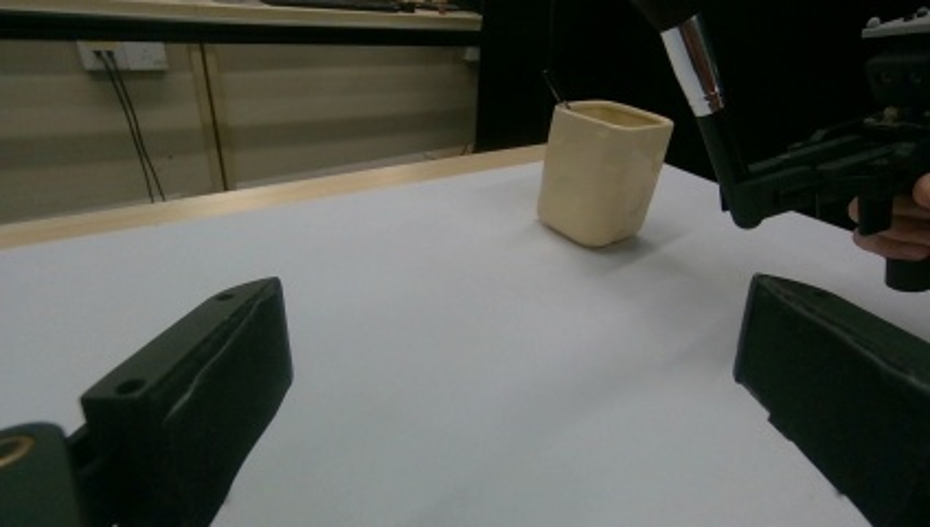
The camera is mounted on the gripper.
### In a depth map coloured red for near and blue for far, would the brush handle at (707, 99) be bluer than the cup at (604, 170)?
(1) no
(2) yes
1

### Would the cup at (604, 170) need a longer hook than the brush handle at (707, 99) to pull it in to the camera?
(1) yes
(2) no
1

